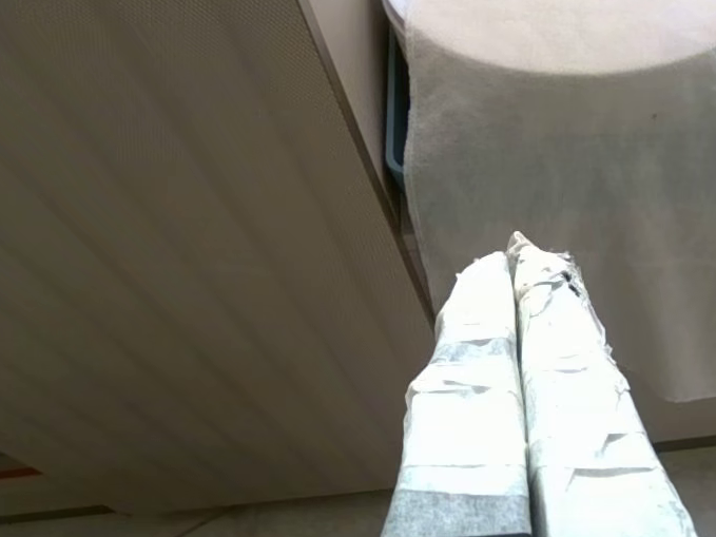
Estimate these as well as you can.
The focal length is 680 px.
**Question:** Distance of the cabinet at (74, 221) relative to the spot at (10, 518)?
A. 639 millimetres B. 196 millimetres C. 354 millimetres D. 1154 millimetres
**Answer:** A

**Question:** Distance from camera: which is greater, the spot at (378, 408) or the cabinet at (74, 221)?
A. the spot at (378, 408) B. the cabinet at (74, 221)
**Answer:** A

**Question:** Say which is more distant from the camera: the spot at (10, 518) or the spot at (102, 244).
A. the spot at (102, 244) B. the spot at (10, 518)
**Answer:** B

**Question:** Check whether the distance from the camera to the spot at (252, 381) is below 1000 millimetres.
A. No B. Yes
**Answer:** B

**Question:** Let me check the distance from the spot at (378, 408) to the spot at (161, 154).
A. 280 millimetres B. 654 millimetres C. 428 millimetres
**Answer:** A

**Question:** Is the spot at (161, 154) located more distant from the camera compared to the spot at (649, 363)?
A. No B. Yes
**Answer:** A

